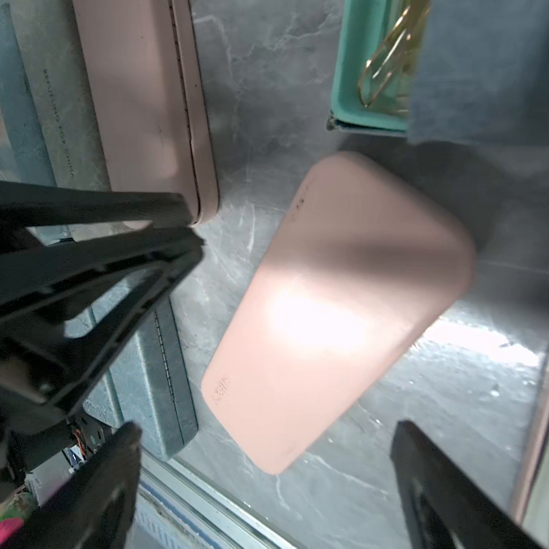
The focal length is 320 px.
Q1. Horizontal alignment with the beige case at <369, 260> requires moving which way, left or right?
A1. Right.

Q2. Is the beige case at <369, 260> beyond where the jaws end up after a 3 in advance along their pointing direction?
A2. No.

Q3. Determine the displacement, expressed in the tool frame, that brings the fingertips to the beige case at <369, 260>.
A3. Right 1.6 in, up 1.4 in, forward 1.6 in.

